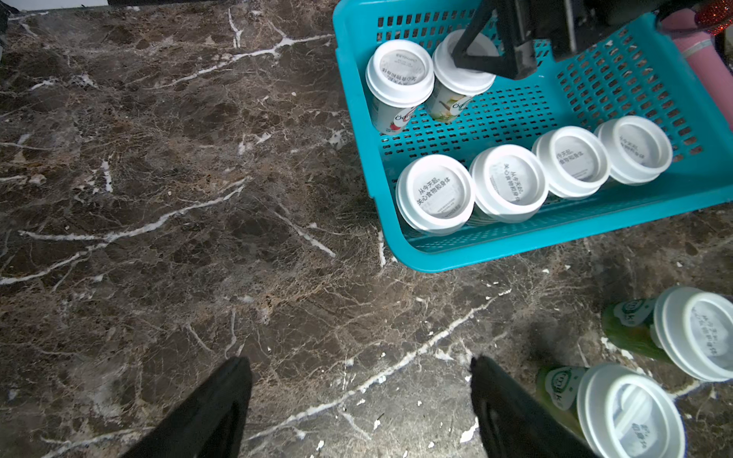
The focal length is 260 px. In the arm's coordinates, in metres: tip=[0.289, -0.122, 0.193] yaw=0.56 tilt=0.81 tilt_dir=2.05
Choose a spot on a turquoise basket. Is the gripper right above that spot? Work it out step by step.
Turquoise basket: pixel (556, 237)
Going straight down, the gripper lands at: (345, 336)
Gap right in the image ≈ 0.158 m
Gap up in the image ≈ 0.071 m
Image right, in the arm's axes = (cos(yaw), sin(yaw)) = (cos(0.56), sin(0.56)) = (0.847, 0.531)
Image up, in the arm's axes = (-sin(yaw), cos(yaw)) = (-0.531, 0.847)
Move = gap right · image right + gap up · image up = 0.158 · (0.847, 0.531) + 0.071 · (-0.531, 0.847) = (0.096, 0.144) m
Target = tip + move = (0.289, -0.122) + (0.096, 0.144) = (0.385, 0.022) m
Distance to move = √(0.096² + 0.144²) = 0.173 m
Lined up (within 0.02 m)? 0.173 ≥ 0.02, so no
